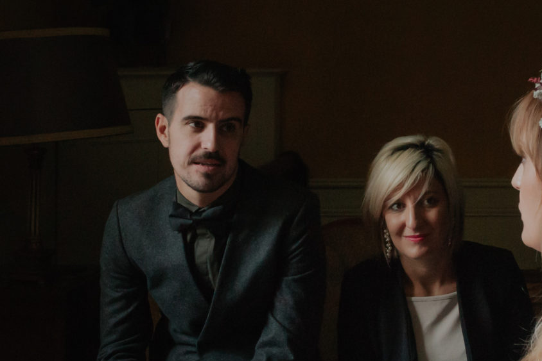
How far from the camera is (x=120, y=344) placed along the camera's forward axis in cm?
221

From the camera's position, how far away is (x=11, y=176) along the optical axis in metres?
3.07

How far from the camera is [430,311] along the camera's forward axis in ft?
7.22

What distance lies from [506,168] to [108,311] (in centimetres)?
187

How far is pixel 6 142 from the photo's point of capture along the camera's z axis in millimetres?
2359

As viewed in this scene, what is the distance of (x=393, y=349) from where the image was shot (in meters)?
2.16

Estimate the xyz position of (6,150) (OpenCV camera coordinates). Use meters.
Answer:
(-0.80, -0.09, 3.04)

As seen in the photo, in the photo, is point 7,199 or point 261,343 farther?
point 7,199

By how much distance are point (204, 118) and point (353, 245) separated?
2.24 ft

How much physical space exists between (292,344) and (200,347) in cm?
22

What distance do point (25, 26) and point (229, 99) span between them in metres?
1.31

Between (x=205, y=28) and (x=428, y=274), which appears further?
(x=205, y=28)

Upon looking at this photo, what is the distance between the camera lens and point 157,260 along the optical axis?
2190 mm

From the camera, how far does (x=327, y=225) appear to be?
104 inches

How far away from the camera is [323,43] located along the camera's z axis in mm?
3651

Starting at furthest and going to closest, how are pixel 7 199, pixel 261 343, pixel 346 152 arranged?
pixel 346 152, pixel 7 199, pixel 261 343

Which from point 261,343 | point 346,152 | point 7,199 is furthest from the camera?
point 346,152

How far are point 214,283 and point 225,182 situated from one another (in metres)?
0.23

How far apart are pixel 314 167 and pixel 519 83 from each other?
32.9 inches

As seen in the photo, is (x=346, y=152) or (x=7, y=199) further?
(x=346, y=152)

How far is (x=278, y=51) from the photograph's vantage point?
367 centimetres

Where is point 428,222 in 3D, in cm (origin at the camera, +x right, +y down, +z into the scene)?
(37, 10, 221)

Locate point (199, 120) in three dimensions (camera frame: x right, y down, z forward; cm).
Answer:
(-15, -13, 213)
